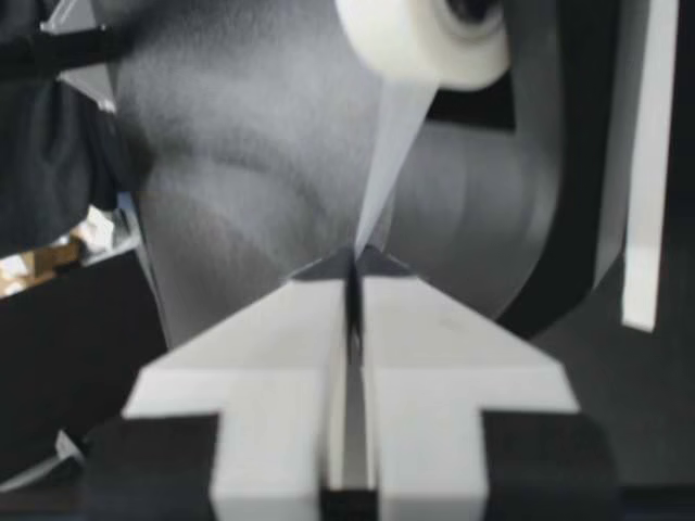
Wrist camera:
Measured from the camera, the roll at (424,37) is 14.4 cm away.
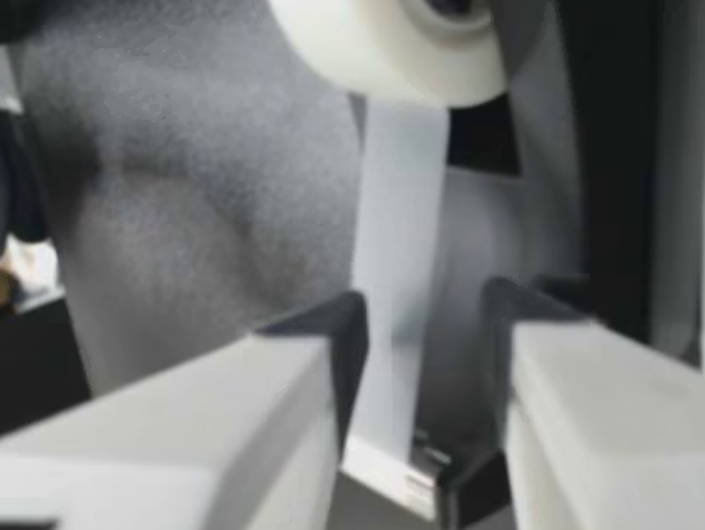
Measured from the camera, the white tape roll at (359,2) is 14.1 cm away.
